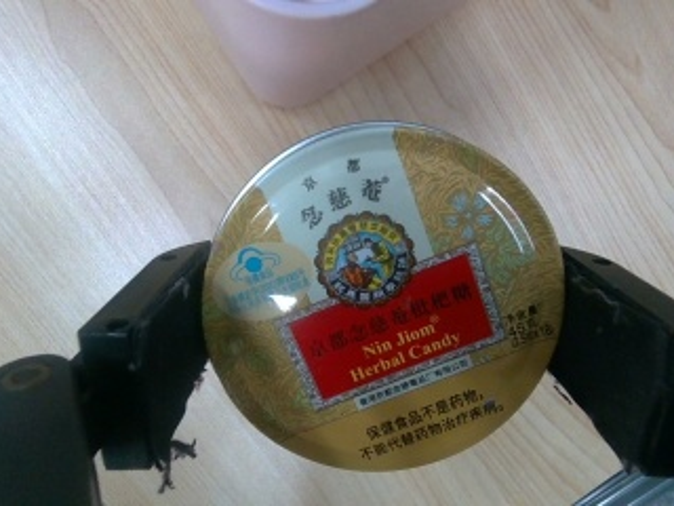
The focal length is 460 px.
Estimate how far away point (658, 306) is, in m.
0.070
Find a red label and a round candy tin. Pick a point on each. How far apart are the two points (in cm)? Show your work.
Red label: pixel (363, 342), depth ≈ 8.2 cm
Round candy tin: pixel (384, 289), depth ≈ 8.0 cm
Difference in the image plane ≈ 1.0 cm
Depth difference = 8.2 - 8.0 = 0.2 cm
Total distance = √(difference in the image plane² + depth difference²) = √(1.0² + 0.2²) = 1.0 cm
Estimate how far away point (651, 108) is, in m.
0.238
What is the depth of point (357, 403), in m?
0.084
